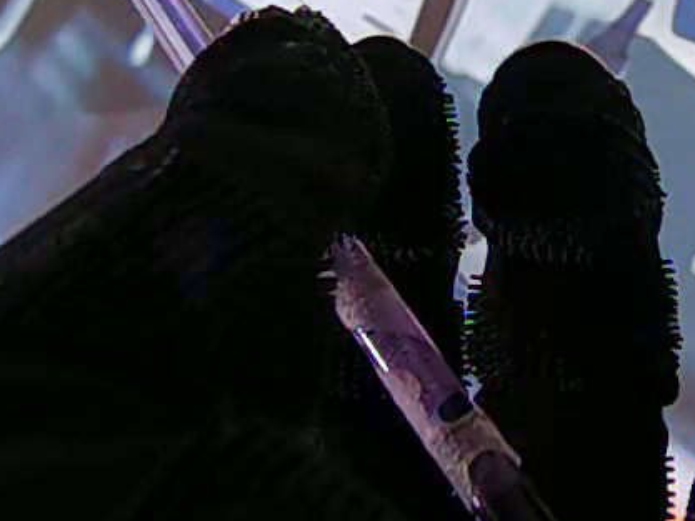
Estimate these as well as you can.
Roughly how far is the spot at 45,25 from the spot at 130,85 in the actual scene?
18.3 centimetres
Need depth of the spot at 45,25 from the camera.
113.3 centimetres
The spot at 474,84 and the spot at 130,85: which of them is farther from the lens?
the spot at 130,85
I'm wondering how far the spot at 474,84 is from the spot at 99,117.
47.4 centimetres
please estimate depth for the spot at 99,117
104.4 centimetres
